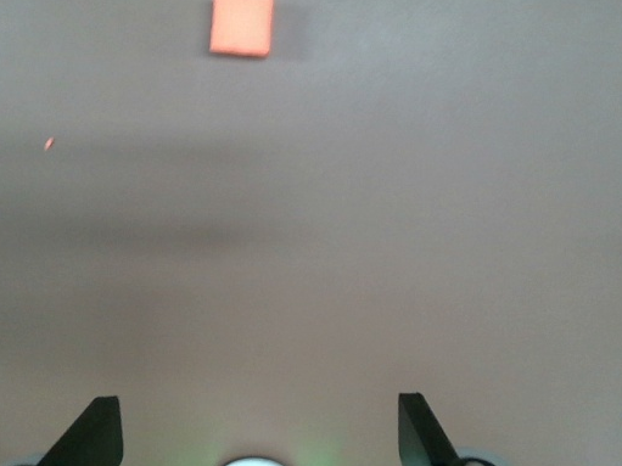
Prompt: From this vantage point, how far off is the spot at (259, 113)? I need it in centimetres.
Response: 57.6 centimetres.

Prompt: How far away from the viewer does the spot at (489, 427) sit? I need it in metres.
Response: 0.737 metres.

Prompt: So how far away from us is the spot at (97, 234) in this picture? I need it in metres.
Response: 0.615 metres.

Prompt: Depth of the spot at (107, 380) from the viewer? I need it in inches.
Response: 27.0 inches.

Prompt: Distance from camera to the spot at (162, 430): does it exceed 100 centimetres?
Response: No.

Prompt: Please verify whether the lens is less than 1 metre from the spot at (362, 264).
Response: Yes.

